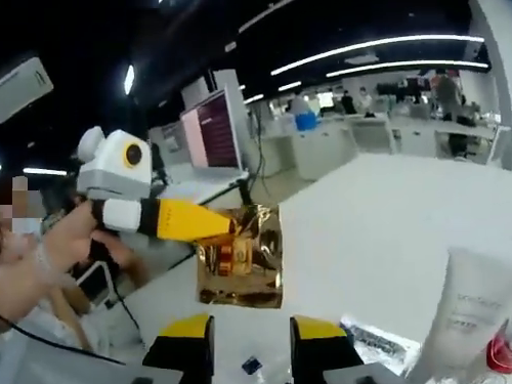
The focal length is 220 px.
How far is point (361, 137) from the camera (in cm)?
174.4
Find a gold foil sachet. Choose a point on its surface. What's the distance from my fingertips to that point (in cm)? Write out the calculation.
Where the fingertips would meet: pixel (272, 311), depth ≈ 12.8 cm
Gold foil sachet: pixel (240, 264), depth ≈ 13.6 cm
Forward = object depth − fingertip depth = 13.6 − 12.8 = 0.8 cm
Right of the fingertips ≈ -2.0 cm
Down from the fingertips ≈ -2.9 cm
Distance = √(forward² + right² + down²) = √(0.8² + (-2.0)² + (-2.9)²) = 3.6 cm
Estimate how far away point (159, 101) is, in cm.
63.9
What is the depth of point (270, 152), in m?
3.647
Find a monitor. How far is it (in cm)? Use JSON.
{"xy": [210, 134], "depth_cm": 62.0}
